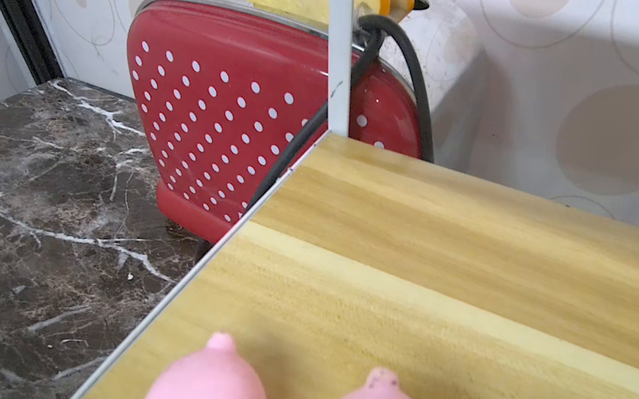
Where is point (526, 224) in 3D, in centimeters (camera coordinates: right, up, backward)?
(9.5, -1.1, -17.2)

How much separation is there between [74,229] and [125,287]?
96 millimetres

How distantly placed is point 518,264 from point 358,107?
0.122m

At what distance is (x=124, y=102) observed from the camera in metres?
0.605

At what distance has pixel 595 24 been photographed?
0.328m

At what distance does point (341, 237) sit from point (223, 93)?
15.4cm

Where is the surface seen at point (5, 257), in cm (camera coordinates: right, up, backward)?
(-27.2, -5.1, -38.7)

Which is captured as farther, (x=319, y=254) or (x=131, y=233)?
(x=131, y=233)

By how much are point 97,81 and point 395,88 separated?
0.590 meters

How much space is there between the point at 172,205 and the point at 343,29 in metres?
0.258

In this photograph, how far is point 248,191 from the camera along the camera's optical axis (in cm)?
31.9

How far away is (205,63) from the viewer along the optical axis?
0.912 feet

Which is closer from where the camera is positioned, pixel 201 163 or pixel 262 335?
pixel 262 335

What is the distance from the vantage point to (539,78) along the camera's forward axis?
0.370 m

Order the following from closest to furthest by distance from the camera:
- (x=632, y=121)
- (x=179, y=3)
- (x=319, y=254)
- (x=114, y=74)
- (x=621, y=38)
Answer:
(x=319, y=254)
(x=179, y=3)
(x=621, y=38)
(x=632, y=121)
(x=114, y=74)

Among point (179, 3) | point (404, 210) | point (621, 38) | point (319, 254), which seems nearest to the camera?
point (319, 254)

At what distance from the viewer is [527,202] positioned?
18.3cm

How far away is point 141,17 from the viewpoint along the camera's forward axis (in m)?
0.305

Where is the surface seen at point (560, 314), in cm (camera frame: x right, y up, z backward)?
(9.0, -4.0, -13.6)

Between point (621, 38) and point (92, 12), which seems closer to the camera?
point (621, 38)

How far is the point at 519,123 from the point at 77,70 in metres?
0.641

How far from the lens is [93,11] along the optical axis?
1.981 ft

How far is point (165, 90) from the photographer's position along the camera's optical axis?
0.315 m
